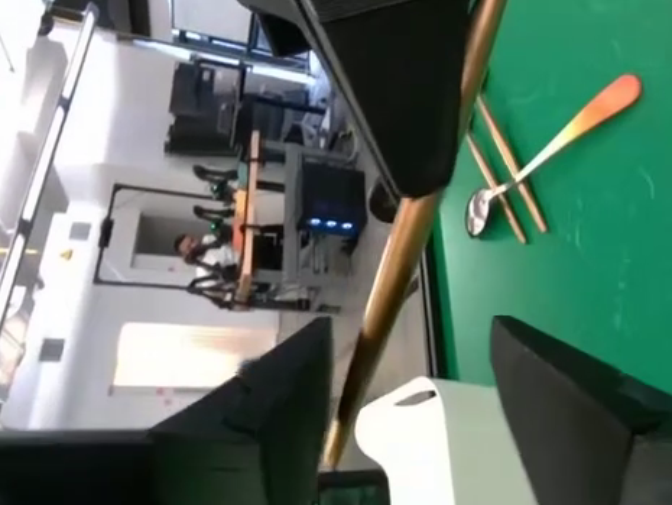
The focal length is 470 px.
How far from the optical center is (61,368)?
4040mm

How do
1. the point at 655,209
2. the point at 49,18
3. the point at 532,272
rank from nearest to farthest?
1. the point at 655,209
2. the point at 532,272
3. the point at 49,18

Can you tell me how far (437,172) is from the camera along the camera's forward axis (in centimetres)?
8.7

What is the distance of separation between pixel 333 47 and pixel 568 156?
0.245 m

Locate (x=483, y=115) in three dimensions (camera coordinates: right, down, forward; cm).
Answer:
(11.7, -10.9, 36.5)

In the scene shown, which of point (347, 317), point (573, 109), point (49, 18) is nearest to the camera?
point (573, 109)

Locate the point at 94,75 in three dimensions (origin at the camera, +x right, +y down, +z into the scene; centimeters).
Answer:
(-229.4, -168.4, 462.9)

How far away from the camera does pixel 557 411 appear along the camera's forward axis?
0.241 ft

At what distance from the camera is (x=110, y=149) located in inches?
176.76

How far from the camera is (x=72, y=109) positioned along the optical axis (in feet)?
14.784

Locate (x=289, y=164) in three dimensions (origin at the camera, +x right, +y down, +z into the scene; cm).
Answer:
(-35.4, -69.0, 371.6)

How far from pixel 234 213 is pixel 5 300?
2014 mm

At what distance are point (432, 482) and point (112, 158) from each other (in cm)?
476.9

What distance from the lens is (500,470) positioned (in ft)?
0.746

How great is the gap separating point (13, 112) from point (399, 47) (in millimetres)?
5151

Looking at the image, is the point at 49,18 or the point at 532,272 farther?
the point at 49,18

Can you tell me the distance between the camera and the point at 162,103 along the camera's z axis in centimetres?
470.7

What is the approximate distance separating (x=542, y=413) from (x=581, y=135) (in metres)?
0.233

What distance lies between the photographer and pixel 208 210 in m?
4.215

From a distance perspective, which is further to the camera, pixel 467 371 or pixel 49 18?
pixel 49 18

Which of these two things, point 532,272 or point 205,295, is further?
point 205,295

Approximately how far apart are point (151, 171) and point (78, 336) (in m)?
1.593

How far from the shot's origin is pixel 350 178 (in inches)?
143.10
